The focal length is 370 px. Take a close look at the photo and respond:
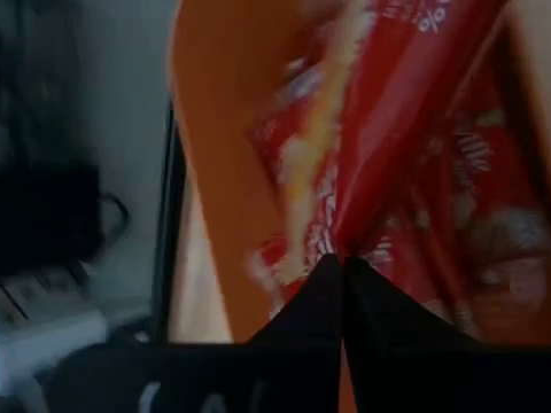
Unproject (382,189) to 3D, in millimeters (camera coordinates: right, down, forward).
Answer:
(33, -5, 110)

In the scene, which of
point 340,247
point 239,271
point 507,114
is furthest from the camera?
point 239,271

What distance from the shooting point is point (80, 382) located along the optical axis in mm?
36

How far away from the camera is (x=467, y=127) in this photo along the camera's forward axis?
0.645ft

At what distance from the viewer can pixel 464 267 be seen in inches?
8.05

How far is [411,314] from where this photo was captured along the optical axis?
2.60 inches

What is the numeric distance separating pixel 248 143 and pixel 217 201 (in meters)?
0.05

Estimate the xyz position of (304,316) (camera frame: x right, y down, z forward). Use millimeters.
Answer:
(5, 20, 67)

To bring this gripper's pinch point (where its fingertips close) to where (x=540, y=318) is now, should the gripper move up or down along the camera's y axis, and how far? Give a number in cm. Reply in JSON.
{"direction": "down", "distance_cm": 4.3}

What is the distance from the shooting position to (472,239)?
8.01 inches

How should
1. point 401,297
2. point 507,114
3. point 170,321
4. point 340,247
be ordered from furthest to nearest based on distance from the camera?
1. point 170,321
2. point 507,114
3. point 340,247
4. point 401,297

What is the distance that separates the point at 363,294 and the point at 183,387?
0.161 feet

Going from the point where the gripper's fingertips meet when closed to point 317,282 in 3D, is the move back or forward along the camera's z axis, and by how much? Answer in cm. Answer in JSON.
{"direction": "back", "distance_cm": 2.5}

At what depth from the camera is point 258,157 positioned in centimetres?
26.5

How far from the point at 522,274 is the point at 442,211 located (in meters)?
0.06

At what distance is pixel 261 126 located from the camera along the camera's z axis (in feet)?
0.87

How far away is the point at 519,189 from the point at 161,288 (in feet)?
1.36

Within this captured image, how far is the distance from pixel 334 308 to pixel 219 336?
0.37 m

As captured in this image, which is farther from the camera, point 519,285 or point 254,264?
point 254,264

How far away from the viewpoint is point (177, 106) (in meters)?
0.23

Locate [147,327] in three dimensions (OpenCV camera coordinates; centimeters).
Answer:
(-16.6, 15.9, 50.1)

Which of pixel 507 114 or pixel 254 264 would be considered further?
pixel 254 264

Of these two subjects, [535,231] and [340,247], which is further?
[535,231]

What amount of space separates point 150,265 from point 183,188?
0.13m

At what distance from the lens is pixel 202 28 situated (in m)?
0.23

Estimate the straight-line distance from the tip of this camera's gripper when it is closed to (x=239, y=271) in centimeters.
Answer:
13.7

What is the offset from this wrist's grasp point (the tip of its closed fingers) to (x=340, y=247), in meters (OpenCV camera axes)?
(-0.001, -0.008, 0.001)
